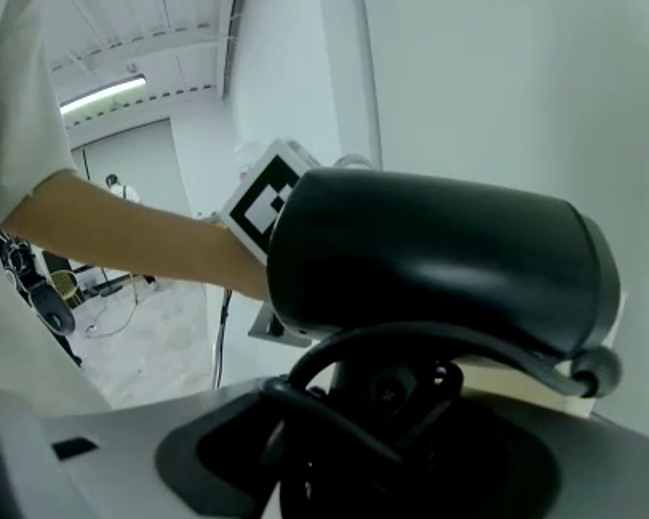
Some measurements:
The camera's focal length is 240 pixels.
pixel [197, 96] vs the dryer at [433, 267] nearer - the dryer at [433, 267]
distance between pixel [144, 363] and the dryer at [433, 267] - 92.0 inches
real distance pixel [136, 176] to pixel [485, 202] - 215.4 inches
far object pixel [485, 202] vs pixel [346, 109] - pixel [346, 109]
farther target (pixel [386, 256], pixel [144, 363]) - pixel [144, 363]
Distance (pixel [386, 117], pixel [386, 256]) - 33.8 inches
